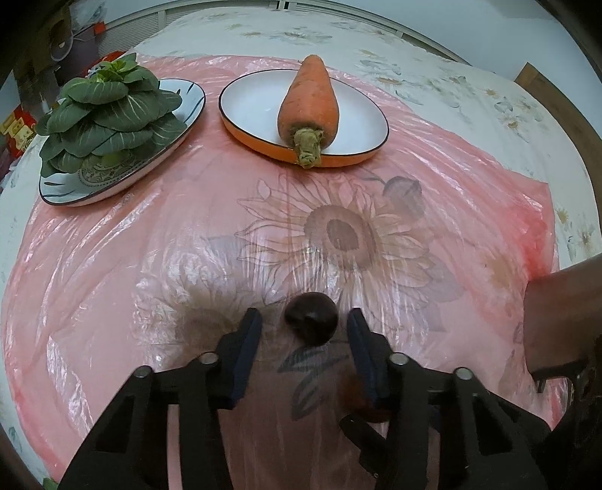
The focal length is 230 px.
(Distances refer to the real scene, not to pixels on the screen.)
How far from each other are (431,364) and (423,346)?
16mm

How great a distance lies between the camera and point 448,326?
138 millimetres

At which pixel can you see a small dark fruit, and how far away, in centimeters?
[310, 319], 10.6 centimeters

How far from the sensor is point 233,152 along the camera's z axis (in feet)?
0.56

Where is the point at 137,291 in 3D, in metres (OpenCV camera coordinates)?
(-0.092, 0.025, 0.104)

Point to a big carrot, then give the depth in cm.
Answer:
[309, 101], 15.0 cm

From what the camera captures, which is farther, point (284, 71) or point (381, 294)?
point (284, 71)

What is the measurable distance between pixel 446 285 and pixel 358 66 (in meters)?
0.40

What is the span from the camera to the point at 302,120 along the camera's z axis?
146mm

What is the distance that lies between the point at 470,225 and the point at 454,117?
30.3cm

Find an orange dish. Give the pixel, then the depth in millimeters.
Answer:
(240, 125), 172 millimeters

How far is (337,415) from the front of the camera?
0.10m

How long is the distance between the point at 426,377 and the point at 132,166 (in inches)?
8.23

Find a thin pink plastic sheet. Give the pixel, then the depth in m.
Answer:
[112, 264], 0.106 m

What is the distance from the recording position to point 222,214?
140mm

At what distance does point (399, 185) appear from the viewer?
0.19 m

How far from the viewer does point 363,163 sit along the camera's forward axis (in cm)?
19.9

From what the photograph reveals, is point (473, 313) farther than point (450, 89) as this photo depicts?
No

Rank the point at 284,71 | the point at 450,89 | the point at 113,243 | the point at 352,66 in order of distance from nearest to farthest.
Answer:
the point at 113,243 → the point at 284,71 → the point at 352,66 → the point at 450,89

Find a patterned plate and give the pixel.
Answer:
(75, 196)

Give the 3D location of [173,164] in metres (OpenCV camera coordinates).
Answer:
(-0.097, -0.062, 0.150)

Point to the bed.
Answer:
[432,76]

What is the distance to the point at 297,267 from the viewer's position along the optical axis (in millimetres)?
135
